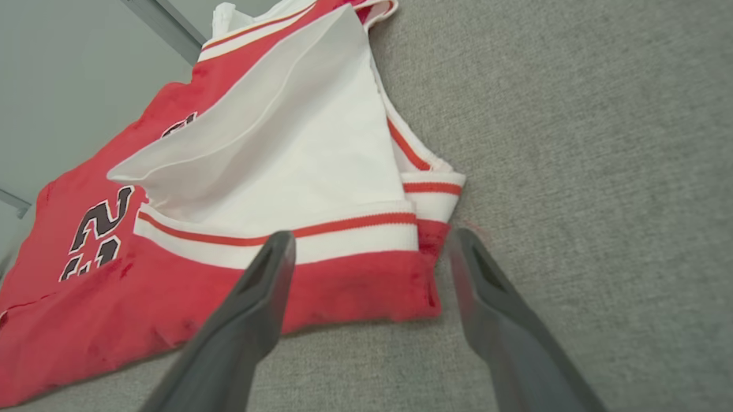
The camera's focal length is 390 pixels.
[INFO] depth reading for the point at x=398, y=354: 12.3 cm
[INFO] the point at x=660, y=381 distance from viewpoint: 9.0 cm
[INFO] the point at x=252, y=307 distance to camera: 7.8 cm
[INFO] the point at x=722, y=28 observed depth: 11.6 cm
